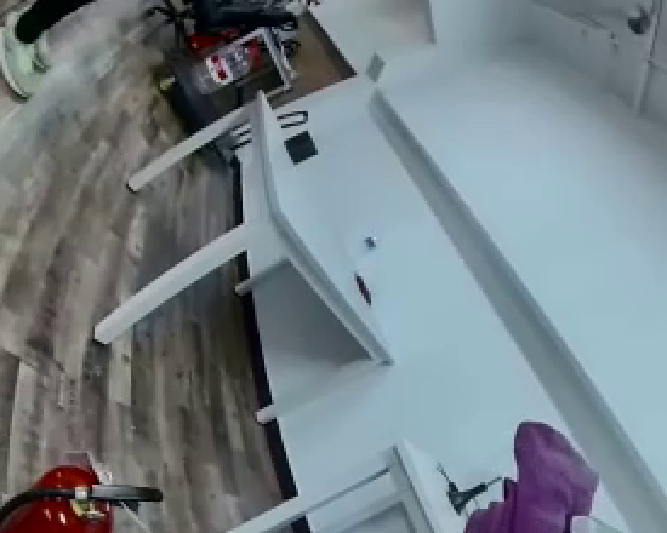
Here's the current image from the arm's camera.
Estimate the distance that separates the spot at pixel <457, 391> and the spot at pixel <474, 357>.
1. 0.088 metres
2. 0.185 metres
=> 2
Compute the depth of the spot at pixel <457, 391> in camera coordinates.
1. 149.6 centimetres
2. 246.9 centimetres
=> 1
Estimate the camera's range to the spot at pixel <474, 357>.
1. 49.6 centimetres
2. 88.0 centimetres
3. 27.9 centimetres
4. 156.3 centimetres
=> 4
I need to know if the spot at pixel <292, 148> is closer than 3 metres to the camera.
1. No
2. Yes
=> 2
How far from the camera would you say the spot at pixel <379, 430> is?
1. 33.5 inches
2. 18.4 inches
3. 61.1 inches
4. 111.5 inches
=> 3
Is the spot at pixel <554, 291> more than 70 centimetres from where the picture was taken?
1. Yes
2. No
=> 1
